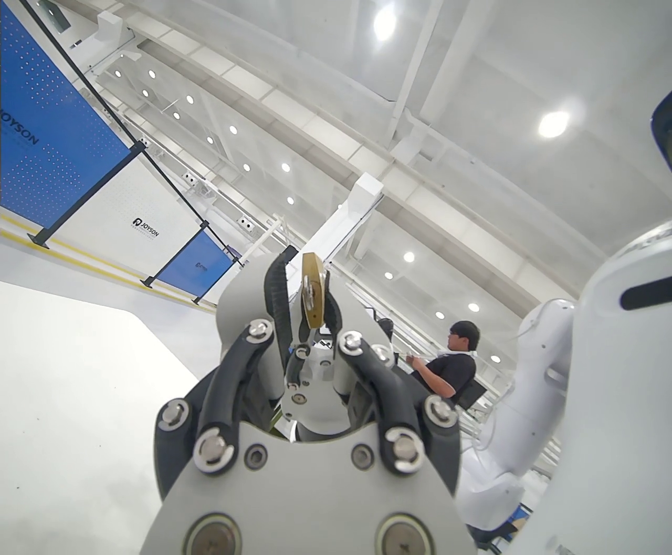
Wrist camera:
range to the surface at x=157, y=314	105.0 in
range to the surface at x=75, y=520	7.2 in
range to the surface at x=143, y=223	102.5 in
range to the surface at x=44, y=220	70.4 in
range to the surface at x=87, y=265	87.7 in
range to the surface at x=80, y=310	18.5 in
